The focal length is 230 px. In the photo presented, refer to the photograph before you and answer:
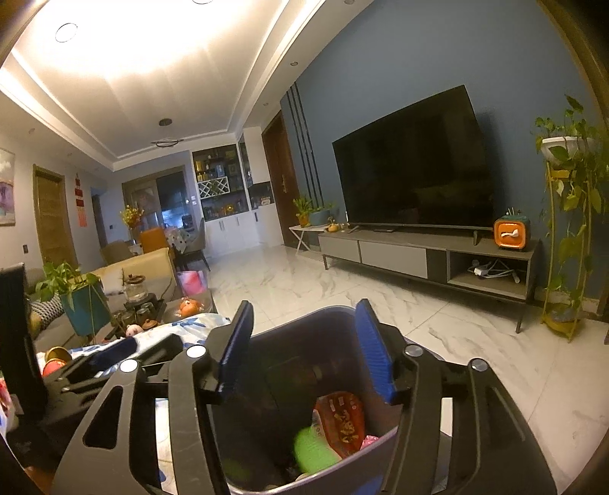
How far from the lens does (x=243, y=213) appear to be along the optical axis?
476.9cm

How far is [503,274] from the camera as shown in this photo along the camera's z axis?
2.933 feet

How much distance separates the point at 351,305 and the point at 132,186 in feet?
15.997

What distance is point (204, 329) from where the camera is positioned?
45.6 centimetres

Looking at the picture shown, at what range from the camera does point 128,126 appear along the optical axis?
248.8 cm

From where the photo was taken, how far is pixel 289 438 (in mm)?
295

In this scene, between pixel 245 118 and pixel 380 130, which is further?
pixel 245 118

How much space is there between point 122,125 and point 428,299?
431.8cm

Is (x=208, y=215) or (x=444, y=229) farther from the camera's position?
(x=208, y=215)

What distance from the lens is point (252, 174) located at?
4284 millimetres

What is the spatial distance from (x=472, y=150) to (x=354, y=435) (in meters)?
1.358

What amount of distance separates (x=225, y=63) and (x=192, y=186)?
288.9 centimetres

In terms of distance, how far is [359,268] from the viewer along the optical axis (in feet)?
7.213

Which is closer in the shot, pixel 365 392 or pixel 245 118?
pixel 365 392

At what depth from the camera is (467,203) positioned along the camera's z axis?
1.097 metres

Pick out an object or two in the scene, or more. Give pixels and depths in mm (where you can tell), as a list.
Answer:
- red snack packet (341, 423): 316 mm
- grey trash bin (331, 320): 328 mm
- plant stand (552, 236)
- low cabinet (419, 251): 1253 mm
- green foam net (314, 449)

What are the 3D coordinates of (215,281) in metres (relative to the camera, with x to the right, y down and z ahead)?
(-1.163, 0.406, 2.884)

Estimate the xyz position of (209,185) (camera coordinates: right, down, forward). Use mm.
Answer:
(-2003, -1360, 4510)
